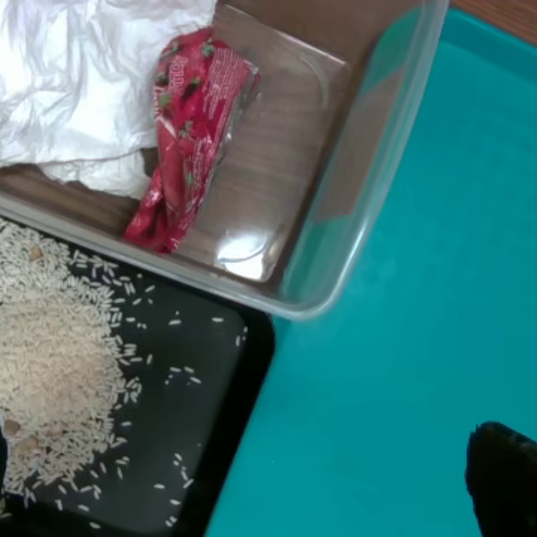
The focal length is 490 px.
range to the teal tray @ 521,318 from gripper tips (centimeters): 30.0
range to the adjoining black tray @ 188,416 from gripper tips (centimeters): 21.4
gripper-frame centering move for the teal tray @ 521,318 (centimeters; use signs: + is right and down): [19.1, 10.1]
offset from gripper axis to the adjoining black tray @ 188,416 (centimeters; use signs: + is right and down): [-3.1, 14.1]
